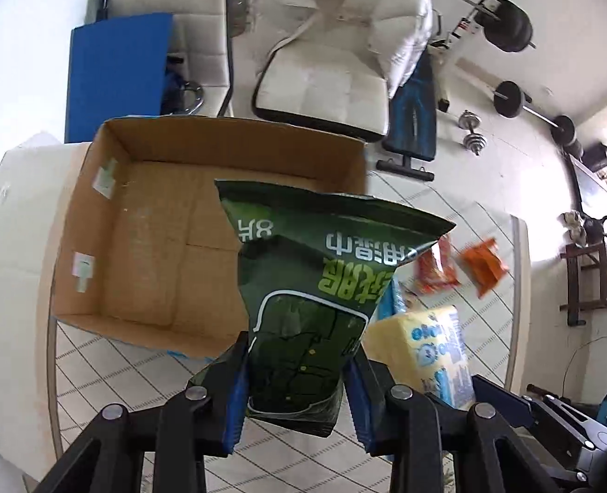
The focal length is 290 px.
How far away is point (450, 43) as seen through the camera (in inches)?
49.60

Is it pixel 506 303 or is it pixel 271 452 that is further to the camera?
pixel 506 303

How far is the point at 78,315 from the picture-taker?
10.19 inches

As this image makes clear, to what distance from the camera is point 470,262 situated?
0.397 metres

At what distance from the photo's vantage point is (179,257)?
349mm

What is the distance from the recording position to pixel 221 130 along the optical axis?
0.998 feet

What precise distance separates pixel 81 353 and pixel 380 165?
126.4 cm

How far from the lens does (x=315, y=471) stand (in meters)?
0.317

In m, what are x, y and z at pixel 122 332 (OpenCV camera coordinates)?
(-0.191, 0.089, 0.249)

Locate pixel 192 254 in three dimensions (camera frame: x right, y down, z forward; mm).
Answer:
(-145, 10, 352)

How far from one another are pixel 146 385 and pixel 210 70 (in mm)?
812

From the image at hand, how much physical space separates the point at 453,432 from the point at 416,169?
1.376 meters

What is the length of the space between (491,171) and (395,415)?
1760mm

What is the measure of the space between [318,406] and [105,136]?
373 millimetres

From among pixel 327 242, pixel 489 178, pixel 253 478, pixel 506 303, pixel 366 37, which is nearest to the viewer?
pixel 327 242

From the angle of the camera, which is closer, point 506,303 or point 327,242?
point 327,242

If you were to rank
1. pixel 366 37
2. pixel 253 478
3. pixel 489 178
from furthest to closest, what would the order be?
pixel 489 178 → pixel 366 37 → pixel 253 478

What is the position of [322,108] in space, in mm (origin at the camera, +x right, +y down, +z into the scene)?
(58, -415, 787)

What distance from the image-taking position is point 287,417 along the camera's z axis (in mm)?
112

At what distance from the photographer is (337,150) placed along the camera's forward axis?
323mm

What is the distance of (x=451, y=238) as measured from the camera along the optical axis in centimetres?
42.2

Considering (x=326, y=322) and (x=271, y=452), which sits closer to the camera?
(x=326, y=322)

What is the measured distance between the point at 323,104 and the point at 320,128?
3.06 inches
